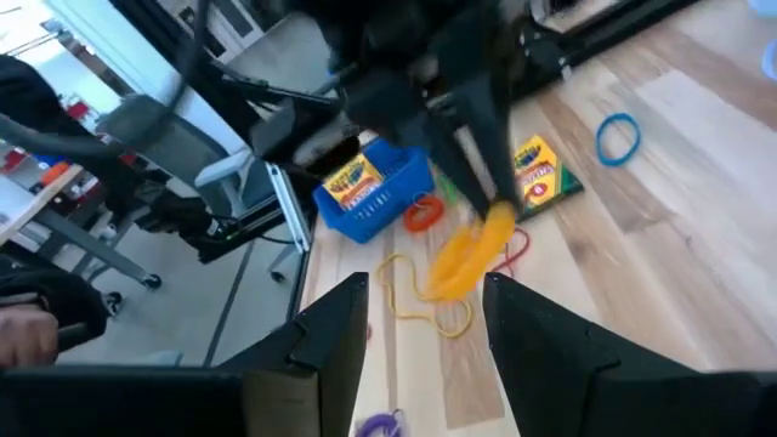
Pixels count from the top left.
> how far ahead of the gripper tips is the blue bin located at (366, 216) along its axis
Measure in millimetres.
365 millimetres
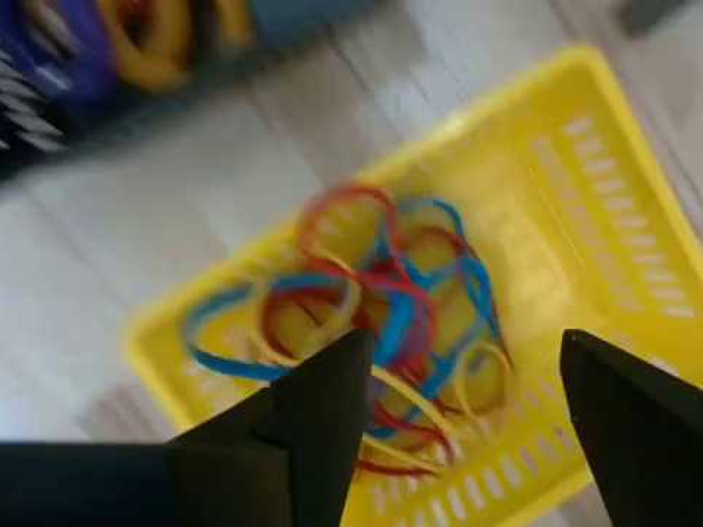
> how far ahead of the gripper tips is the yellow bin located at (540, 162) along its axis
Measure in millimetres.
85 millimetres
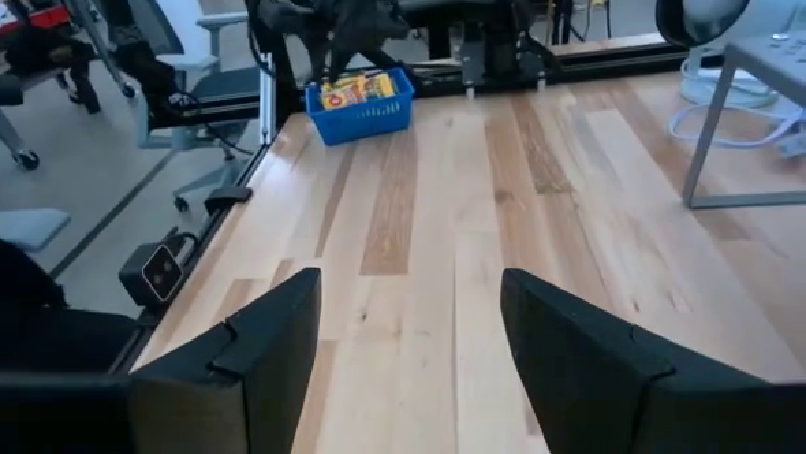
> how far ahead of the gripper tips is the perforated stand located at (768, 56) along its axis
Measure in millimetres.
226 millimetres
